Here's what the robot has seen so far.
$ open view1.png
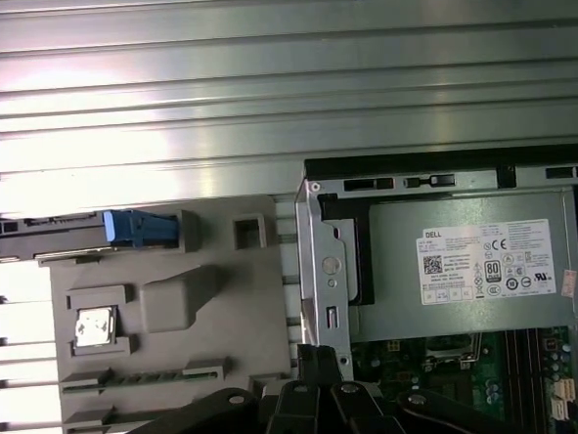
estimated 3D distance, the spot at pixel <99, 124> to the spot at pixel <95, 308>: 18cm
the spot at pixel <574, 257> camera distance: 22cm
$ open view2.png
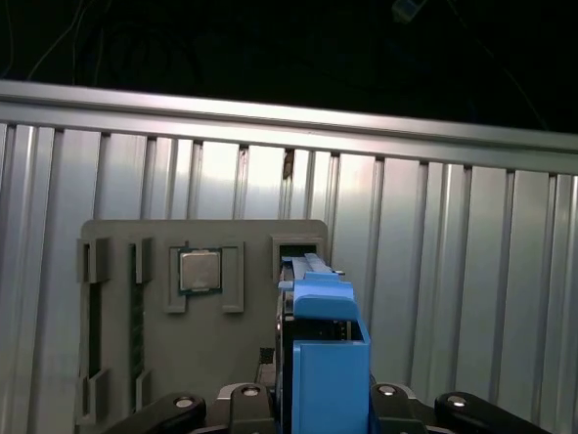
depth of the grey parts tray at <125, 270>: 32cm
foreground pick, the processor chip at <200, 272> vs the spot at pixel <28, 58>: the processor chip at <200, 272>
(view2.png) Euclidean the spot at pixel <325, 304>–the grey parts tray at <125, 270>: 26cm
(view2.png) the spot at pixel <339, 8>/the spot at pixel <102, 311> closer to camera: the spot at pixel <102, 311>
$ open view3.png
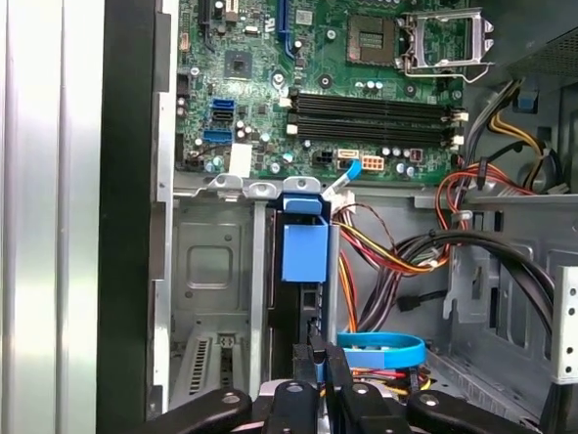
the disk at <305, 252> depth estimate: 18cm
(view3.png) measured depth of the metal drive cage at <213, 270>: 33cm
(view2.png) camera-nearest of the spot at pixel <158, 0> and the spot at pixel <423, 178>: the spot at pixel <423, 178>
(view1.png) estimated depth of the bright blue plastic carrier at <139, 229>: 24cm
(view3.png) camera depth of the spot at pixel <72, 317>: 32cm
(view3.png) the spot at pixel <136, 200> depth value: 15cm
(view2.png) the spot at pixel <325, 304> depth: 11cm
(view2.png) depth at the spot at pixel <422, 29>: 117cm
